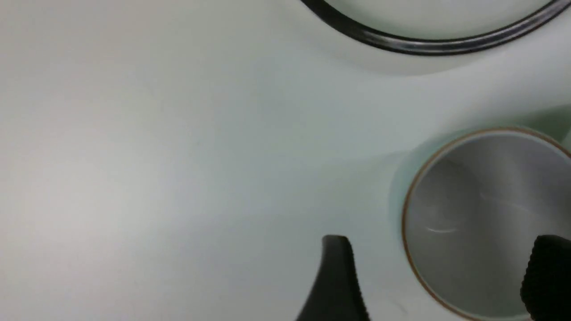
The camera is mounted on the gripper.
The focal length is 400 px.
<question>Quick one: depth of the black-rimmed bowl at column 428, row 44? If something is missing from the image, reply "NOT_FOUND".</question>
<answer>19.7 centimetres</answer>
